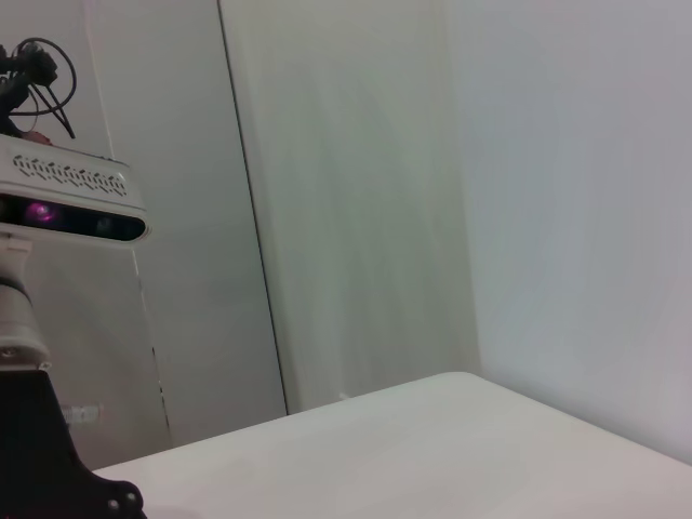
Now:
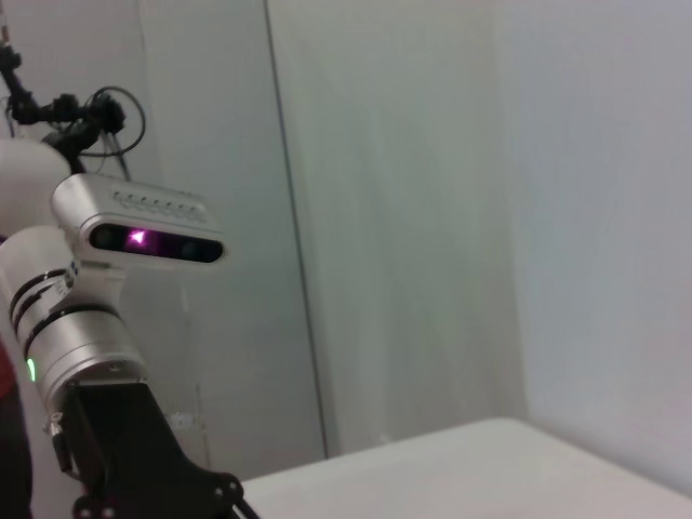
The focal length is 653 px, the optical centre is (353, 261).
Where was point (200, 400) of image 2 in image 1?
[154, 366]
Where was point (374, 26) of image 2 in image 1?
out of view
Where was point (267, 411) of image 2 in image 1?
[224, 374]
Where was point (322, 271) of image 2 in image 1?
[277, 232]
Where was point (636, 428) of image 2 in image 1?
[585, 380]
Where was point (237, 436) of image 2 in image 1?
[194, 400]
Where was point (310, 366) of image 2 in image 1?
[267, 328]
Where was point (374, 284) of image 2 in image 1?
[329, 244]
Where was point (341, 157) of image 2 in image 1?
[292, 112]
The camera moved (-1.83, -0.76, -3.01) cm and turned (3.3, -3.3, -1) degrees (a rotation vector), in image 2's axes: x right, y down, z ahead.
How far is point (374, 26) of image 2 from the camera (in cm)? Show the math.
Same point in image 1: out of view, so can't triangulate
Depth by eye ~ 131.4 cm
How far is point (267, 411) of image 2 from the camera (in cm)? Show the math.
Same point in image 1: (224, 374)
Lens distortion: small
Without the rotation = (224, 374) rotated by (-3.3, 3.3, 1) degrees = (259, 410)
Shift in x = 259 - 267 = -8 px, too small to triangulate
Depth by eye ~ 201.6 cm
